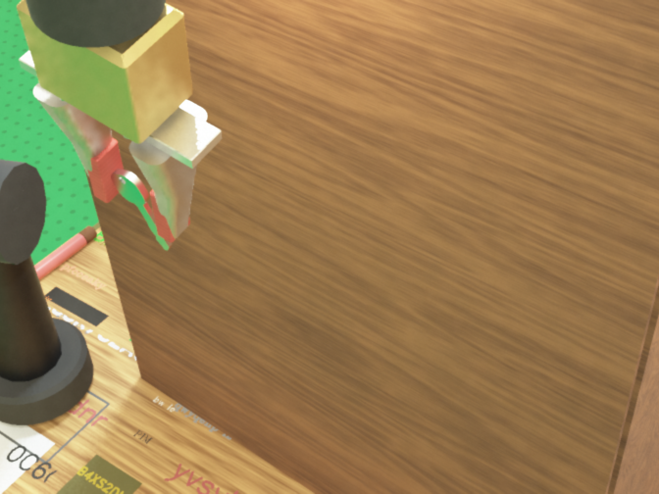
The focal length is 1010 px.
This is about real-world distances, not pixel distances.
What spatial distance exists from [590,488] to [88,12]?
36.4 cm

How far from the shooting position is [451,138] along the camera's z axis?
459mm

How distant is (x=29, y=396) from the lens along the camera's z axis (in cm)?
81.3

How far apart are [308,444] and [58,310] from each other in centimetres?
31.8

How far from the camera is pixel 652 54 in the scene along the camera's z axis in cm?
36.8

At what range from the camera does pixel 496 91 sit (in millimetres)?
426

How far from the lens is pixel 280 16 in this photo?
1.598 feet

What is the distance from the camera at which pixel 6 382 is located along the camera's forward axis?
82.5cm

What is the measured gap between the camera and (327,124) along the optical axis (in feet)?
1.678

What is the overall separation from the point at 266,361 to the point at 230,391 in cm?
7.8

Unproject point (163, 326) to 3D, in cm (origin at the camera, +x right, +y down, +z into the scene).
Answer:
(-12.7, 6.1, 77.8)

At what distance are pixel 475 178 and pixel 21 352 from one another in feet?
1.551

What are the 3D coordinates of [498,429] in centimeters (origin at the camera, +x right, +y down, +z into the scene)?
(9.5, 10.3, 56.7)

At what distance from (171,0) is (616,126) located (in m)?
0.255

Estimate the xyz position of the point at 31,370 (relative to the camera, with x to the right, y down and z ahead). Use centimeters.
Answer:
(-24.0, 10.0, 81.9)

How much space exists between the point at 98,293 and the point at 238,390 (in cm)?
24.8

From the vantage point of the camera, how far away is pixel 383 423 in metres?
0.646

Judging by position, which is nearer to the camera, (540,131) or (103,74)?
(103,74)

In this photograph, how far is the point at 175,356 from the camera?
79.5 cm
